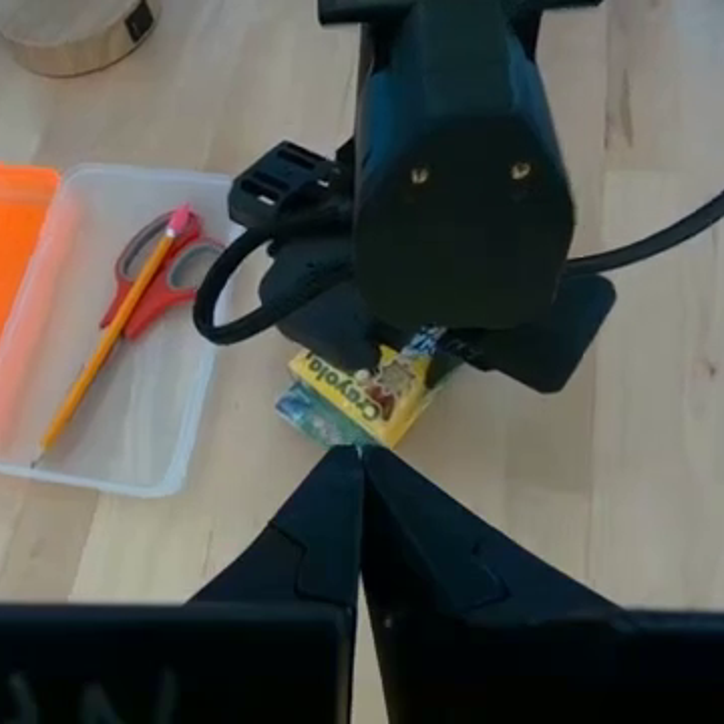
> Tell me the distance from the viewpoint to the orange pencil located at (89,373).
41.3cm
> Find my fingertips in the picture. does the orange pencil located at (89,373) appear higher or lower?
Higher
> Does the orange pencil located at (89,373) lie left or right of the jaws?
Left
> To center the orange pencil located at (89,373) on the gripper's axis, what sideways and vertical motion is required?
Left by 14.4cm; down by 8.8cm
